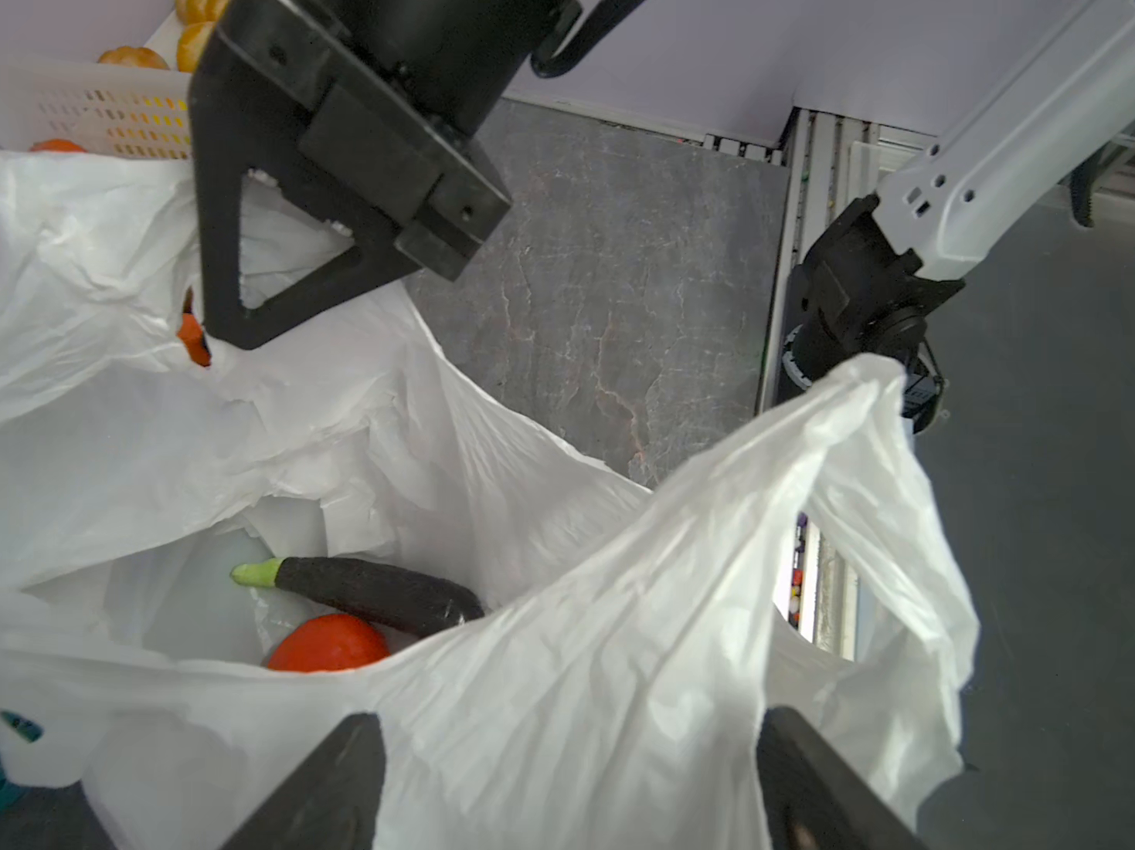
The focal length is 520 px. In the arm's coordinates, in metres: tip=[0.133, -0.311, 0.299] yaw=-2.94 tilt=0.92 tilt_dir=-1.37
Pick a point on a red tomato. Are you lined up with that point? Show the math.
Red tomato: pixel (329, 641)
Spot straight below the gripper: (556, 746)
Offset right in the picture: about -0.132 m
Offset up in the picture: about 0.044 m
Picture right, in the arm's axes = (cos(yaw), sin(yaw)) = (cos(-2.94), sin(-2.94)) = (-0.980, -0.200)
Picture up, in the arm's axes = (-sin(yaw), cos(yaw)) = (0.200, -0.980)
Move = offset right * picture right + offset up * picture up = -0.132 * (-0.980, -0.200) + 0.044 * (0.200, -0.980) = (0.138, -0.017) m
Target = tip + move = (0.133, -0.311) + (0.138, -0.017) = (0.271, -0.328) m
Length of the move = sqrt(0.138^2 + (-0.017)^2) = 0.139 m
Lined up (within 0.02 m)? 0.139 >= 0.02, so no
